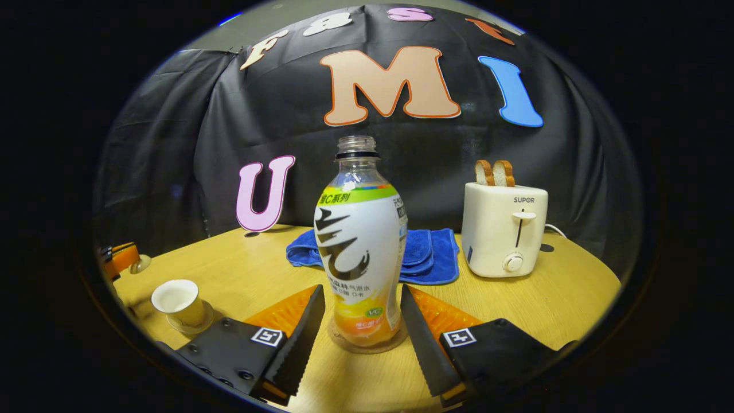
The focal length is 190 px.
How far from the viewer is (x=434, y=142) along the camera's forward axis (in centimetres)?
40.7

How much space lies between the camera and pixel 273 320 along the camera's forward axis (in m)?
0.081

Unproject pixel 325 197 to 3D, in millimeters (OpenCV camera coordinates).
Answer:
(-25, -9, 102)

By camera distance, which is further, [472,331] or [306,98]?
[306,98]

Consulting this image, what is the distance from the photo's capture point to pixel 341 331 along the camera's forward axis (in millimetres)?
132

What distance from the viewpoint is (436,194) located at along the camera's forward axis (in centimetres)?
44.9

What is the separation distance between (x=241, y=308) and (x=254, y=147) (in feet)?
2.044

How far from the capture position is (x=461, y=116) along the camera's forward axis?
362mm

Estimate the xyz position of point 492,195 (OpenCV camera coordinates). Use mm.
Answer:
(179, -25, 217)

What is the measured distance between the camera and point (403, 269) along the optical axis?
0.294 metres

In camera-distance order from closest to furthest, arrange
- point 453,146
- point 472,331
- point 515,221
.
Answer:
1. point 472,331
2. point 515,221
3. point 453,146

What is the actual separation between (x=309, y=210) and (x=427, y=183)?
0.389 meters

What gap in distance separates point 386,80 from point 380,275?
1.732 ft

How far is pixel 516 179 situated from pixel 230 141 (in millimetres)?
1045

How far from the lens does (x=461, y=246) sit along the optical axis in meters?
0.386

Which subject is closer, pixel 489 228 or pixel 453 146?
pixel 489 228

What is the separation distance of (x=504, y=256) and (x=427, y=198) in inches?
10.87

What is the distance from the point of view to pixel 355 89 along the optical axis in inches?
15.97

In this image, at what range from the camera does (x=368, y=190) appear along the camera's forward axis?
9.9 cm

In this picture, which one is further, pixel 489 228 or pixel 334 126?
pixel 334 126

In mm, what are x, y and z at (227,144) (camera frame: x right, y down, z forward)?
(-613, -326, 561)

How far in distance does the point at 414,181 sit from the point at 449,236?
18.1 centimetres

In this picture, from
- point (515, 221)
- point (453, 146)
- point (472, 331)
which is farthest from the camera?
point (453, 146)
